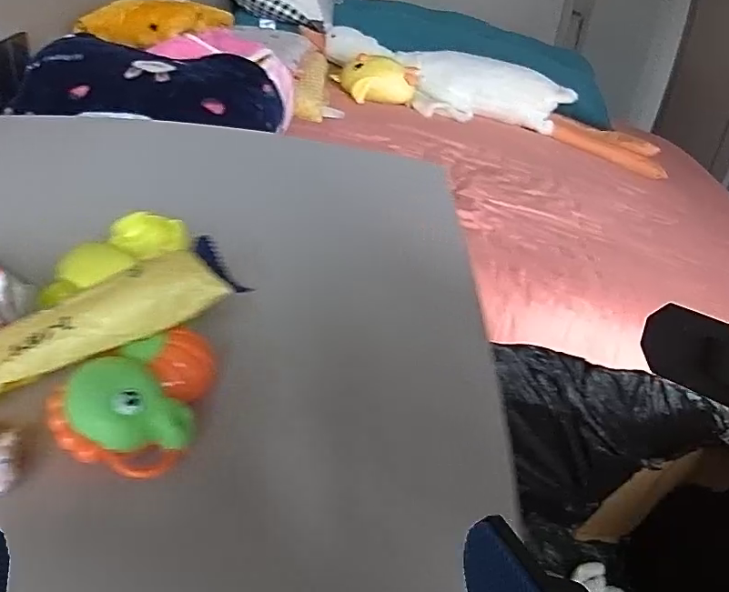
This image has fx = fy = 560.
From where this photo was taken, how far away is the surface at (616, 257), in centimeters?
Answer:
It's 108.2 cm away.
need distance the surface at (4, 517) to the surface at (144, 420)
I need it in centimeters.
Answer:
6.1 cm
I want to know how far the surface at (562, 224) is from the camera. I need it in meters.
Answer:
Maybe 1.133 m.
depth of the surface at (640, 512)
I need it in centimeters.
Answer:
The surface at (640, 512) sits about 51.7 cm away.
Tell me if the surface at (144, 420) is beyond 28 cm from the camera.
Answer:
no
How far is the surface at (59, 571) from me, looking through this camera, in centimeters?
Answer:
Close to 14.1 cm.
